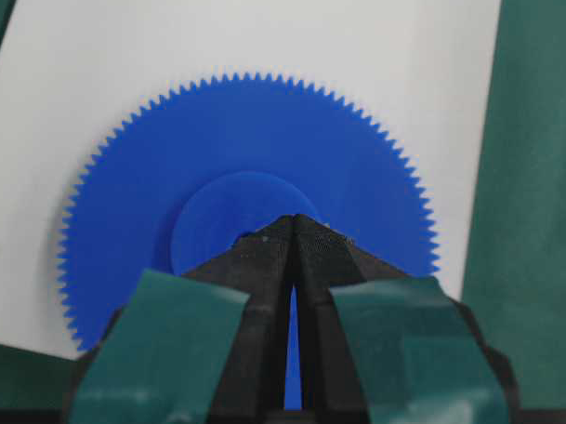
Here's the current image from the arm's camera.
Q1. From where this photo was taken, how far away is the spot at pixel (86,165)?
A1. 9.0 inches

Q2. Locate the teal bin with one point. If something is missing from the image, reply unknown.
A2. unknown

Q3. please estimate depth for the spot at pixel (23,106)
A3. 9.9 inches

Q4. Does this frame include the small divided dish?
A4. Nope

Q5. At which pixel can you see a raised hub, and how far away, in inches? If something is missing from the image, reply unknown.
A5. (239,223), 8.9 inches

